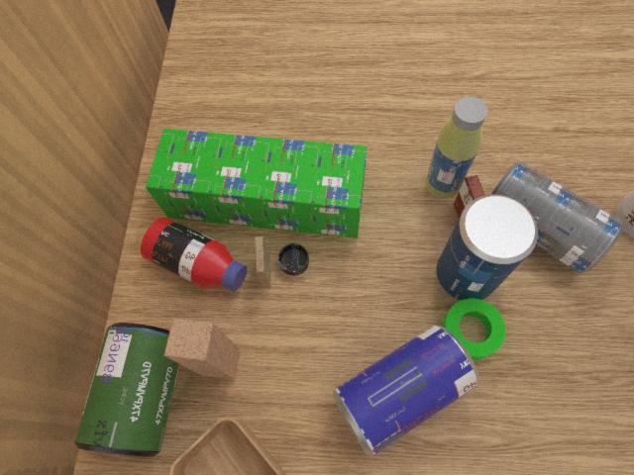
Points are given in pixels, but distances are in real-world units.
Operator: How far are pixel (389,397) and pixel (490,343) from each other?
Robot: 12.8 centimetres
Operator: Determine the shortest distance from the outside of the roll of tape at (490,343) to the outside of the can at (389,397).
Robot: 0.6 centimetres
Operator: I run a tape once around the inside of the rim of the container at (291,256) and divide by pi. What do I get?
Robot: 3.1 centimetres
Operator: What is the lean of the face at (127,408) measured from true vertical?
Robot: 68°
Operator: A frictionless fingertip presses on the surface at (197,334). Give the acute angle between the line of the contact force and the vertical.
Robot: 0°
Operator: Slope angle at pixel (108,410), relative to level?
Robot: 2°
